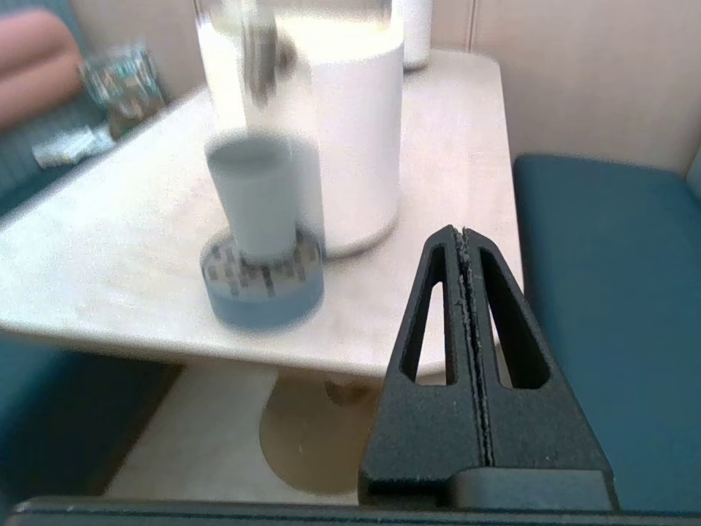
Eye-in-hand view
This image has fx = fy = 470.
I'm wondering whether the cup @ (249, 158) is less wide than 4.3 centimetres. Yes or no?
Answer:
No.
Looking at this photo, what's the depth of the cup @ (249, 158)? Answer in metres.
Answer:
0.449 metres.
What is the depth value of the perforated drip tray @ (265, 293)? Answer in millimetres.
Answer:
445 millimetres.
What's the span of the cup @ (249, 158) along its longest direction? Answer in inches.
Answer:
4.9 inches.
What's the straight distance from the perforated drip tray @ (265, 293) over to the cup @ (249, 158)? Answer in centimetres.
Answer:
12.9 centimetres.
